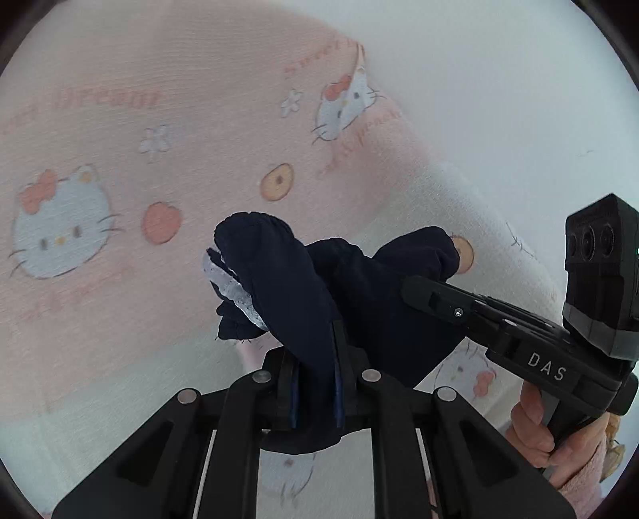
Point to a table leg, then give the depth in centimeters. Not in view.
Estimate the camera's range to the spot at 491,197. I need it in centimeters. Digits only. 34.4
Can you tell how far the spot at 181,452 is from the camera in centimeters? Digits only. 4.6
